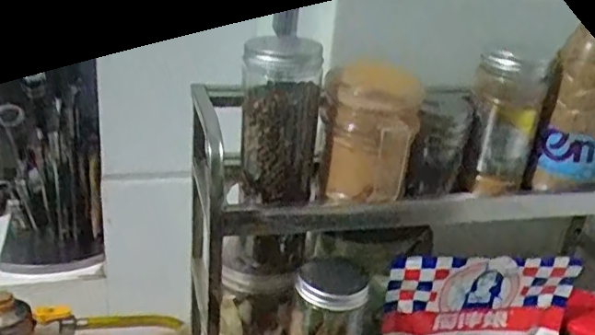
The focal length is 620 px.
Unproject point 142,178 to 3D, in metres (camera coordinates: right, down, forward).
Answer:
(-0.203, 0.014, 0.806)

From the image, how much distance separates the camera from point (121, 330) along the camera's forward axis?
32.80 inches

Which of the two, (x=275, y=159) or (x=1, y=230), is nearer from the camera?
(x=275, y=159)

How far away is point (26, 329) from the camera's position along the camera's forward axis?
750 millimetres

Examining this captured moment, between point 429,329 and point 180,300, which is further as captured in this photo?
point 180,300

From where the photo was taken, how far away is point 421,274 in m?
0.47

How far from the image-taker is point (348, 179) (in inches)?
17.91

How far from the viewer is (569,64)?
18.49 inches

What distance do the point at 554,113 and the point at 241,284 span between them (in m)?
0.28

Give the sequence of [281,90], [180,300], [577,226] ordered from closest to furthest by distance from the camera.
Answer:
1. [281,90]
2. [577,226]
3. [180,300]

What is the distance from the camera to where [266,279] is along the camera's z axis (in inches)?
18.72

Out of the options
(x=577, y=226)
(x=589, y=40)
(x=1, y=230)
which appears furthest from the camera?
(x=1, y=230)

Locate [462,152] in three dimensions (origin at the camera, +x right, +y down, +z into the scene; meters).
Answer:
(0.131, -0.012, 0.488)

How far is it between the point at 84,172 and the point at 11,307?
268mm

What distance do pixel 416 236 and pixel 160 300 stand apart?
2.342 feet

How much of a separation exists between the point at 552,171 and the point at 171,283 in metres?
0.75

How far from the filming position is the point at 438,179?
1.609ft

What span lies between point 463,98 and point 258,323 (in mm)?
238

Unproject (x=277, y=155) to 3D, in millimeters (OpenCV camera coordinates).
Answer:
(-14, -8, 434)

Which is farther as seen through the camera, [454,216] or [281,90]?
[454,216]

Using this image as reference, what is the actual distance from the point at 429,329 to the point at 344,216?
130 mm

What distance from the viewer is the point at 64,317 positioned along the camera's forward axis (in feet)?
2.54

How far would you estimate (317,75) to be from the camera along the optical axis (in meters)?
0.43
